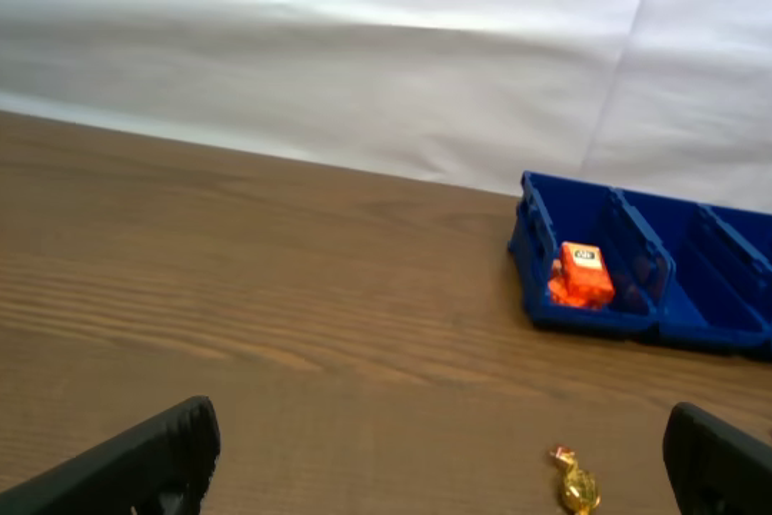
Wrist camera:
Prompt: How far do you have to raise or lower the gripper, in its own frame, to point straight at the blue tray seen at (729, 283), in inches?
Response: Down by 5.4 in

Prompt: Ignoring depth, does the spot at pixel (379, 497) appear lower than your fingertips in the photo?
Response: Yes

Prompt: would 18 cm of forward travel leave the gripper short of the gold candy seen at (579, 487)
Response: No

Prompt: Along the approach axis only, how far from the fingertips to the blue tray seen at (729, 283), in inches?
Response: 12.4 in

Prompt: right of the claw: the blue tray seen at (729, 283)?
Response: Yes

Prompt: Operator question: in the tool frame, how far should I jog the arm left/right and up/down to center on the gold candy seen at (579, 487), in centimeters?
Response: Right by 7.7 cm; down by 15.8 cm

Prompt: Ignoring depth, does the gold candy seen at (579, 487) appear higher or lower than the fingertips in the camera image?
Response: Lower

